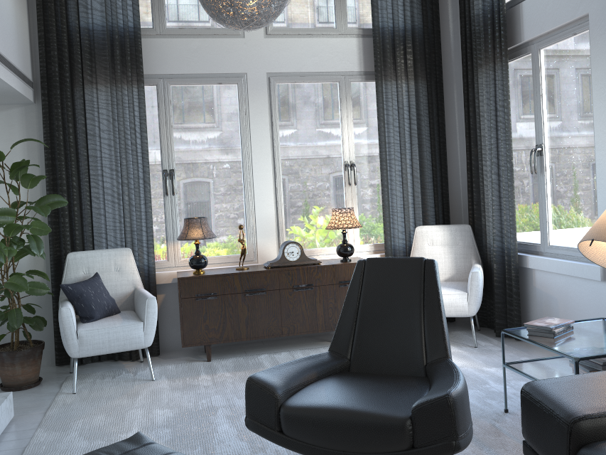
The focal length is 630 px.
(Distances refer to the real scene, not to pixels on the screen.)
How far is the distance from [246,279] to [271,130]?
1.23m

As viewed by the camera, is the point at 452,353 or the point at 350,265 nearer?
the point at 452,353

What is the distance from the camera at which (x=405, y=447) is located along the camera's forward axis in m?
2.14

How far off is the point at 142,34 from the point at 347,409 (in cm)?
346

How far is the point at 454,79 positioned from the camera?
5.20m

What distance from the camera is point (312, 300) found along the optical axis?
178 inches

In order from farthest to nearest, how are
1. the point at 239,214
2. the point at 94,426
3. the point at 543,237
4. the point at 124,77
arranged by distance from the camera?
the point at 239,214, the point at 124,77, the point at 543,237, the point at 94,426

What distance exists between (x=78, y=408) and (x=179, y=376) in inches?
27.4

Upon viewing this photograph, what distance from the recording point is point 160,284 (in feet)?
15.4

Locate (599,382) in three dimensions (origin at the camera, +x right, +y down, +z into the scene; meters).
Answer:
(1.02, 0.53, 2.16)

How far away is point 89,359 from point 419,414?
3137 mm

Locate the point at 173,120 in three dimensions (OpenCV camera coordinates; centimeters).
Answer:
(-98, -81, 477)

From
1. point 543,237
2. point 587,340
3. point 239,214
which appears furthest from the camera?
point 239,214

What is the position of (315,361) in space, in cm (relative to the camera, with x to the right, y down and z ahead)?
(5, 57, 270)

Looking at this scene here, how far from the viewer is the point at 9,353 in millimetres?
3951

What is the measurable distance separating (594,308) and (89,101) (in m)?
3.63

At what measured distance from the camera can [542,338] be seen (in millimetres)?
2884

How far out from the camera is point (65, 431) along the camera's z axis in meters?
3.22

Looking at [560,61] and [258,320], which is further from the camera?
[258,320]

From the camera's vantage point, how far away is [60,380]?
165 inches

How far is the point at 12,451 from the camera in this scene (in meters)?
3.03

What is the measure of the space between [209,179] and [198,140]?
31 centimetres

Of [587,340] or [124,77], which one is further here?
[124,77]
